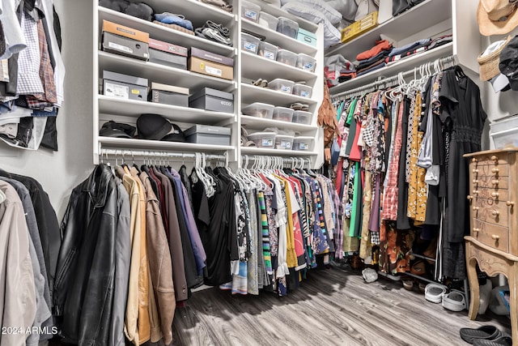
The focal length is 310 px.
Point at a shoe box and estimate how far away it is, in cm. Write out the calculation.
Location: (125, 40)
Edges: (102, 32), (148, 50)
Size in pixels = sqrt((148 - 102)**2 + (50 - 32)**2) = 49 px
Physical size ~ 24.5 cm
Distance = focal length * physical size / size in pixels = 310 * 24.5 / 49 = 155.0 cm
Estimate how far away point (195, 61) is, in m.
1.761
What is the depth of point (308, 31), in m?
2.358
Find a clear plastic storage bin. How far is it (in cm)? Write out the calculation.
Location: (259, 110)
Edges: (241, 109), (273, 111)
Size in pixels = sqrt((273 - 241)**2 + (111 - 109)**2) = 32 px
Physical size ~ 20.8 cm
Distance = focal length * physical size / size in pixels = 310 * 20.8 / 32 = 201.5 cm
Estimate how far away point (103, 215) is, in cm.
133.7
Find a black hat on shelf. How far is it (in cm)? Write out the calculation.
Location: (116, 130)
Edges: (100, 129), (135, 130)
Size in pixels = sqrt((135 - 100)**2 + (130 - 129)**2) = 35 px
Physical size ~ 18.4 cm
Distance = focal length * physical size / size in pixels = 310 * 18.4 / 35 = 163.0 cm
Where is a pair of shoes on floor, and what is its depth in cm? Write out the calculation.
Location: (445, 297)
Edges: (425, 289), (465, 305)
Size in pixels = sqrt((465 - 425)**2 + (305 - 289)**2) = 43 px
Physical size ~ 25.4 cm
Distance = focal length * physical size / size in pixels = 310 * 25.4 / 43 = 183.1 cm
